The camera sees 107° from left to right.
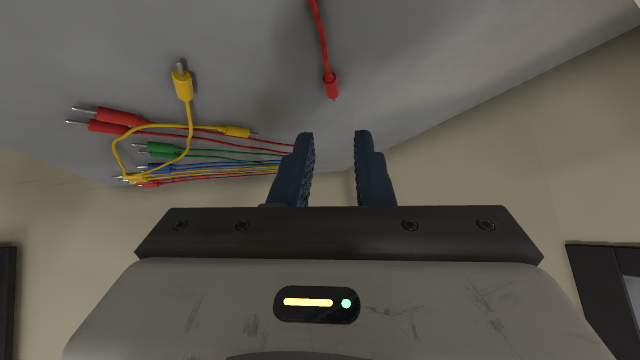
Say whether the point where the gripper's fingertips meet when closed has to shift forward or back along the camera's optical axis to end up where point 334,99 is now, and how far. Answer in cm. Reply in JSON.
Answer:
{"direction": "forward", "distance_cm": 9.3}

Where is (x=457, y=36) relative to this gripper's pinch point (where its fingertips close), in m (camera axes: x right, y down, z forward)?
(0.101, -0.092, 0.032)

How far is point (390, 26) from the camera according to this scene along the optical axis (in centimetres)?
17.3

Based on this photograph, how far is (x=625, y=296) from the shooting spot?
0.246 meters

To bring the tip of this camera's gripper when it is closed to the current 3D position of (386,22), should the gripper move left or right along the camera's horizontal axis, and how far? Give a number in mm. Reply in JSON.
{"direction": "right", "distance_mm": 37}

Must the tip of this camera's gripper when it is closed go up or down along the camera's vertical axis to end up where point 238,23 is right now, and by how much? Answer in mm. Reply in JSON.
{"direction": "up", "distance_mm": 75}

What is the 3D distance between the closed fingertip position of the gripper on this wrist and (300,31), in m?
0.082

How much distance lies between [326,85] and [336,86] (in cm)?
1.2

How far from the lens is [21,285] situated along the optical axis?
1.522ft

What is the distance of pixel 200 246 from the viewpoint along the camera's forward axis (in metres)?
0.070

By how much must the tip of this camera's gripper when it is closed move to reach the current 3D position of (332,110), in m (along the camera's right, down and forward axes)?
(0.006, -0.063, 0.137)

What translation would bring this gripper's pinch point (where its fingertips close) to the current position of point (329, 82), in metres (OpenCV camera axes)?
(-0.001, -0.064, 0.054)

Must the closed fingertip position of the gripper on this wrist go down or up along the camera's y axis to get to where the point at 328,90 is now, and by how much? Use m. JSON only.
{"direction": "up", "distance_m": 0.061}

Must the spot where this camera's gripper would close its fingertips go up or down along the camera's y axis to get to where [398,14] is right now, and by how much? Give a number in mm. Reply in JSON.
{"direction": "up", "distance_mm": 88}

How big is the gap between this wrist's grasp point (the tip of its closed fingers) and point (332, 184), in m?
0.588

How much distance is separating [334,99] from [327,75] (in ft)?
0.158

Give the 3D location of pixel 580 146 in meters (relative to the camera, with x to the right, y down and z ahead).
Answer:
(0.293, -0.038, 0.271)

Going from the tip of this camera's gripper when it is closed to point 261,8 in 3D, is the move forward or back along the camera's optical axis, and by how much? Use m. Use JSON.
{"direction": "back", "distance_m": 0.018}

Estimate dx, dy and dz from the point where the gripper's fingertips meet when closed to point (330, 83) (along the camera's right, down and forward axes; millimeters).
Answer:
(0, -63, 54)
